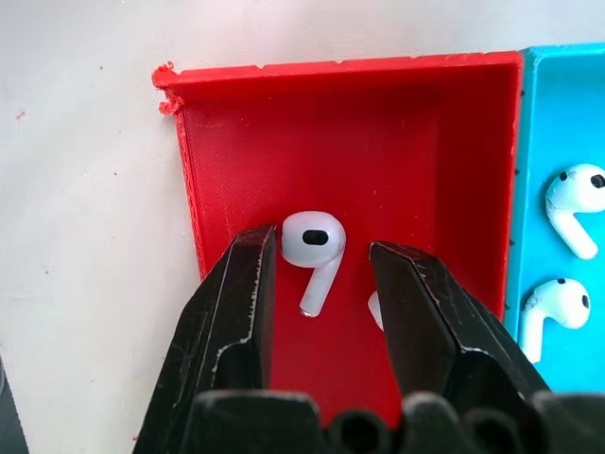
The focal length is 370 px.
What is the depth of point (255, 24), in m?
0.095
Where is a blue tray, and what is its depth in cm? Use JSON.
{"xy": [561, 136], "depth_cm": 11.1}
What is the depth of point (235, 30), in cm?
9.4
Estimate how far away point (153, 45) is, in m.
0.092
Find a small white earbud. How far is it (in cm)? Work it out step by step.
Location: (561, 300)
Endpoints: (521, 338), (583, 287)
Size in pixels = √((583 - 521)² + (338 - 287)²) = 80 px
True size ≈ 2.5 cm
Distance = focal length × true size / size in pixels = 370 × 2.5 / 80 = 11.6 cm
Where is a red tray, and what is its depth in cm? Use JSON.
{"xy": [395, 146], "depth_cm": 10.3}
